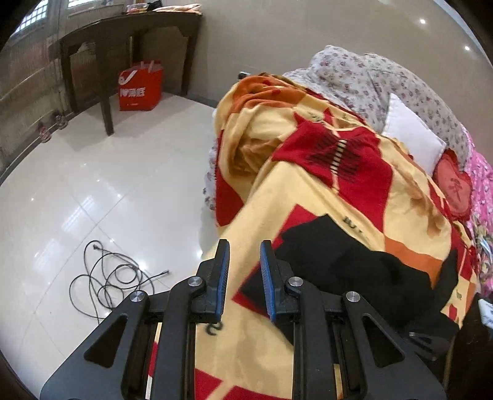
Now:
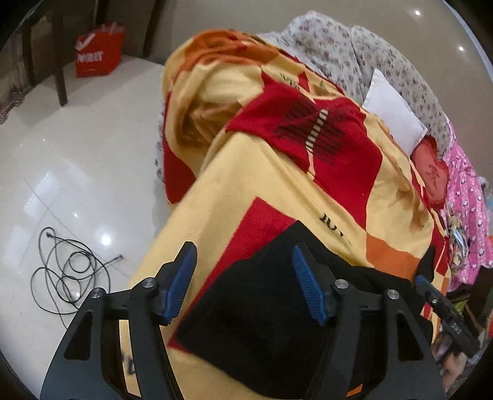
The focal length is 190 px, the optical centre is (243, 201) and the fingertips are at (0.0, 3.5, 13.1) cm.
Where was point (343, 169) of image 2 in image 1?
[361, 185]
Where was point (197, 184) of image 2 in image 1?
[248, 200]
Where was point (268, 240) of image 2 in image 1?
[304, 232]
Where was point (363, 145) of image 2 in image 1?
[376, 165]
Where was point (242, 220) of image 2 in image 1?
[286, 219]
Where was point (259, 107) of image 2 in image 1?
[294, 142]
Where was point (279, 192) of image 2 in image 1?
[312, 202]
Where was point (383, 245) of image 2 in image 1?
[402, 247]
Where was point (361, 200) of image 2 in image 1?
[378, 209]
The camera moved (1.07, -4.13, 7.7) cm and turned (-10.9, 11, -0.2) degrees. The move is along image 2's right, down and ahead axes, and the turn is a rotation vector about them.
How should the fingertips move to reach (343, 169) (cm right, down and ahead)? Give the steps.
Same point in image 1: (361, 185)
Lens distortion: too large to triangulate
Estimated depth ≈ 25.7 cm
Right of the camera ≈ 15.1 cm
Down from the camera ≈ -4.8 cm
Offset = (right, down, depth) - fingertips = (15.1, -4.8, 25.7) - (0.0, 3.5, 13.1) = (15.1, -8.3, 12.6) cm
If I closed now, would that point be between the fingertips? no
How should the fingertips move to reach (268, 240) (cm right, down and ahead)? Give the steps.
Same point in image 1: (304, 232)
Lens distortion: small
Without the rotation = (304, 232) rotated by (10.9, -11, 0.2) degrees = (265, 195)
Disparity in y = 195 - 240 = -45 px
Pixels from centre = 195 - 201 = -6 px
Depth = (focal length · move down - pixels from centre · move ahead) / disparity = (190 · (-4.13) - (-6) · 7.7) / (-45) = (-784.7 - (-46.2)) / (-45) = -738.5 / (-45) = 16.4 cm
Right of the camera = (x - centre x) · depth / focal length = (268 - 243) · 16.4 / 190 = 2.2 cm
Down from the camera = (y - centre y) · depth / focal length = (240 - 201) · 16.4 / 190 = 3.4 cm
Offset = (right, down, depth) - fingertips = (2.2, 3.4, 16.4) - (0.0, 3.5, 13.1) = (2.2, -0.1, 3.3) cm
If I closed now, would that point be between the fingertips? no
